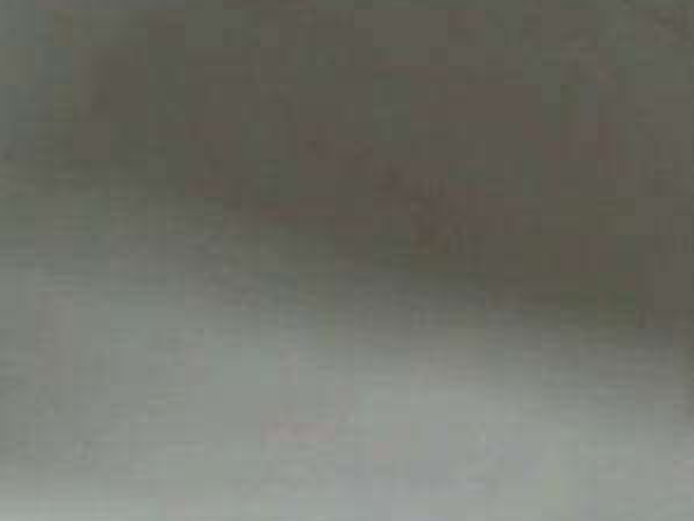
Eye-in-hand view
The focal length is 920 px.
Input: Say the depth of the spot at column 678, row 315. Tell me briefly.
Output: From the lens, the spot at column 678, row 315 is about 11.2 cm away.
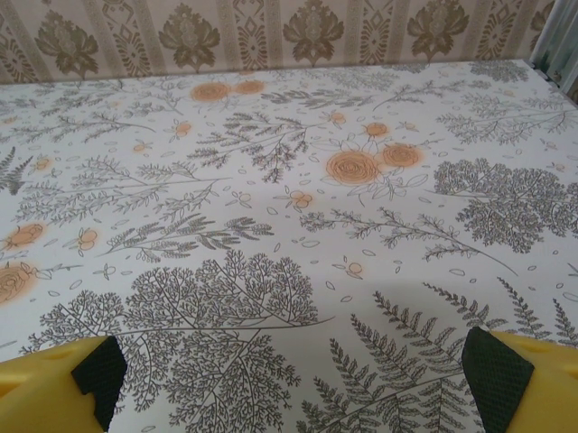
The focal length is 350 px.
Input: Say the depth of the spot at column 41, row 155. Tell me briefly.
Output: From the lens, the spot at column 41, row 155 is about 29.9 cm away.
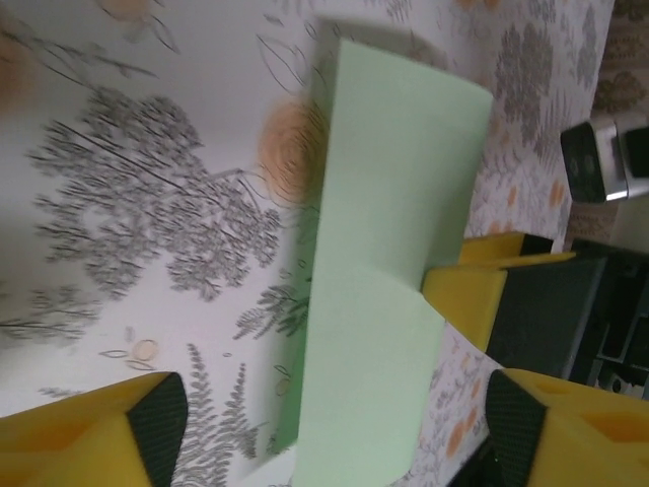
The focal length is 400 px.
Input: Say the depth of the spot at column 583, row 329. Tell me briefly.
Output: From the lens, the spot at column 583, row 329 is about 15.1 cm away.
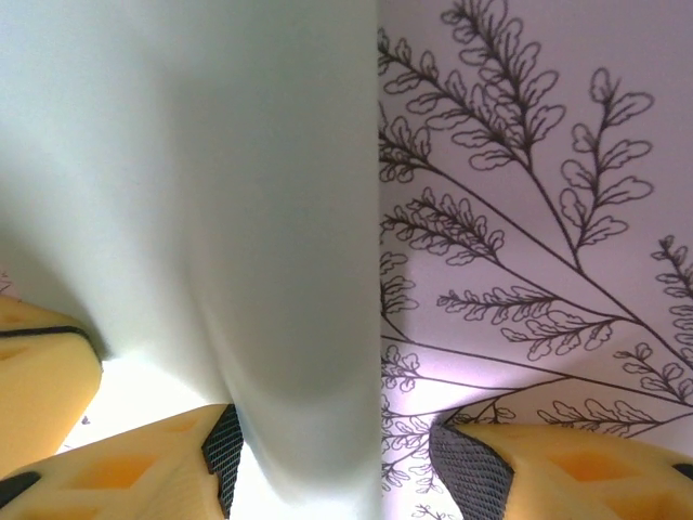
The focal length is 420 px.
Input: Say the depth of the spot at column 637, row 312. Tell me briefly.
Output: From the lens, the spot at column 637, row 312 is about 6.2 cm away.
